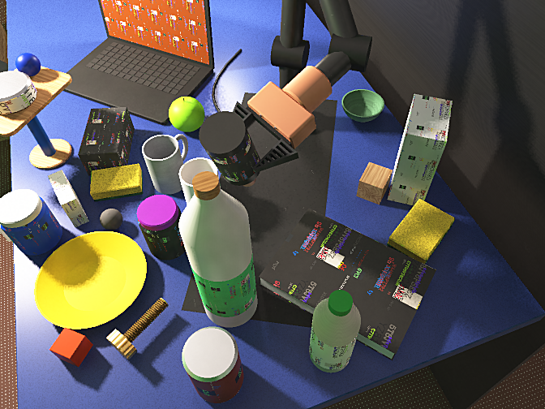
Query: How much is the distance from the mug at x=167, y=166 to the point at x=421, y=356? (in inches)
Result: Close to 21.2 in.
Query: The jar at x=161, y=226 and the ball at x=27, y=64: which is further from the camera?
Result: The ball is further.
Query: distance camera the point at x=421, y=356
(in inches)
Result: The camera is 28.0 in from the point at x=421, y=356.
